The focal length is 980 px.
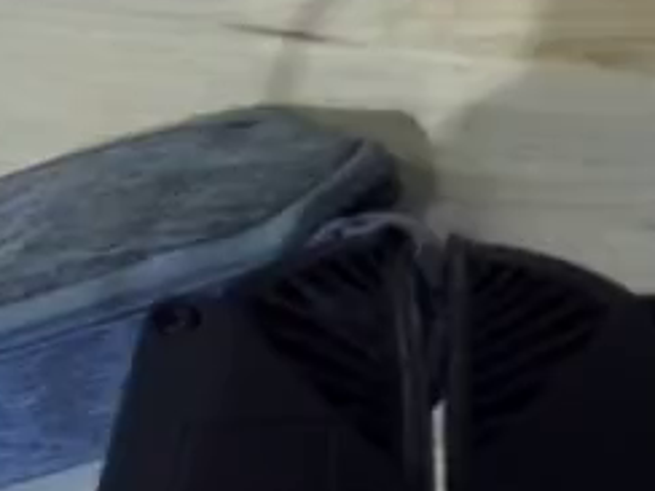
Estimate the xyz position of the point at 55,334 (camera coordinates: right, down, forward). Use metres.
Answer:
(-0.060, 0.019, 0.226)

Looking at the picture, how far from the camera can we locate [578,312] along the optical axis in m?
0.146

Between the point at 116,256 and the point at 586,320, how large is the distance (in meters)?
0.119

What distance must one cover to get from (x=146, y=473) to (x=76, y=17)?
0.679 feet

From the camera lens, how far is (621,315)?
14.3 cm

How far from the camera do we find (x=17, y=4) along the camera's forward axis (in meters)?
0.302

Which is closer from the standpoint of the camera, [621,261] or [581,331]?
[581,331]

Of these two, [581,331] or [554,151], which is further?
[554,151]

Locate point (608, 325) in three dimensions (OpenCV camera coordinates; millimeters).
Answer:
(41, 12, 141)

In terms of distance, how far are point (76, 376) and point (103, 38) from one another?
108 mm

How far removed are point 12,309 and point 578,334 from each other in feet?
0.441

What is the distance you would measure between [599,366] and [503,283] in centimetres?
2.6

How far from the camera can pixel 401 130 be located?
292mm

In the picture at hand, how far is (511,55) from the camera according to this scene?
0.282m

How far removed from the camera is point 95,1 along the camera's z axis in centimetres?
29.8

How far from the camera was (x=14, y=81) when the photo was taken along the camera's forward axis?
12.10 inches

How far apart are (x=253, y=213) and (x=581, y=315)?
0.100m

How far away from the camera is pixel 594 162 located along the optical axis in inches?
11.23

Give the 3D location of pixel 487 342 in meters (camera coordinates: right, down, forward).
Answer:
(0.023, 0.014, 0.143)

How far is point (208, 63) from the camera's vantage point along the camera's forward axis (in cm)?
29.7
